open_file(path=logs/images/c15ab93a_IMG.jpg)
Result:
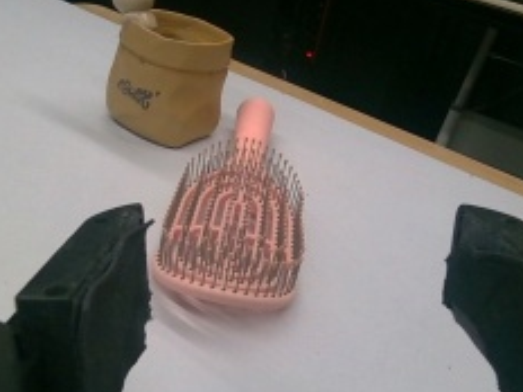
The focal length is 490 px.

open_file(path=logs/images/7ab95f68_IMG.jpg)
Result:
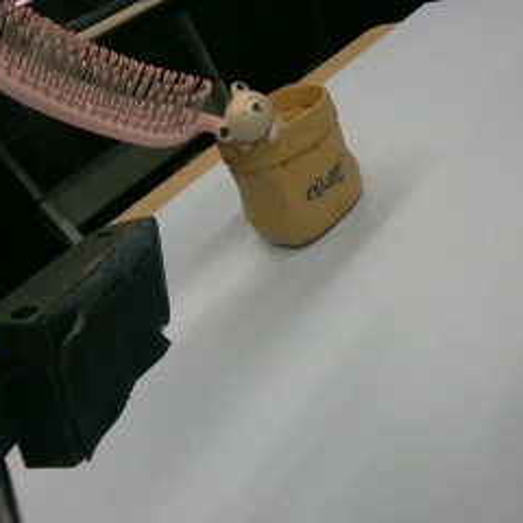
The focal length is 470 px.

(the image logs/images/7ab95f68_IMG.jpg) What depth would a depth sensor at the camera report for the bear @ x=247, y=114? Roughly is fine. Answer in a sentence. I'd say 252 millimetres.
